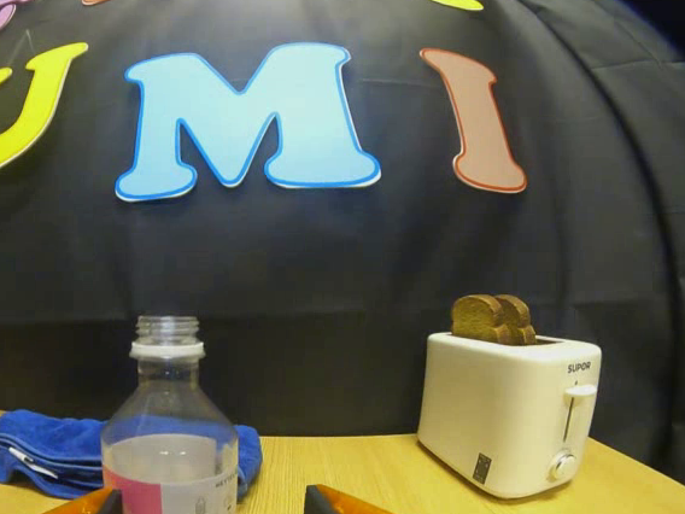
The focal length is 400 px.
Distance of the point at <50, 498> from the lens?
0.204 m.
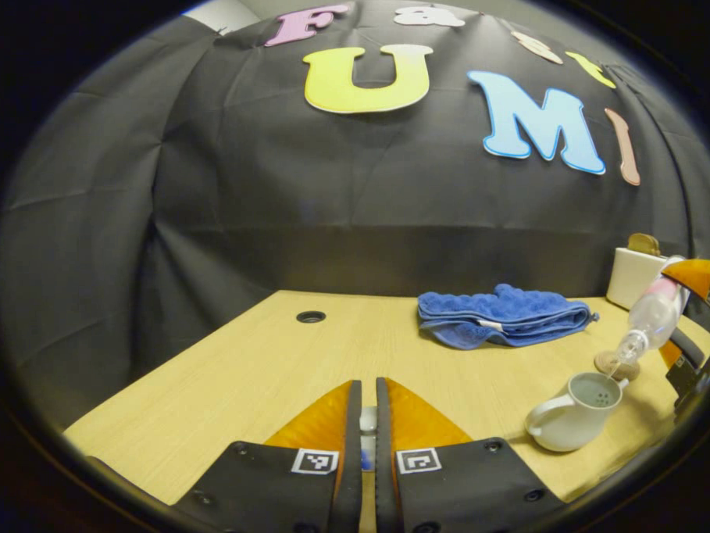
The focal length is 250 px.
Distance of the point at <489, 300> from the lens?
0.425 m.
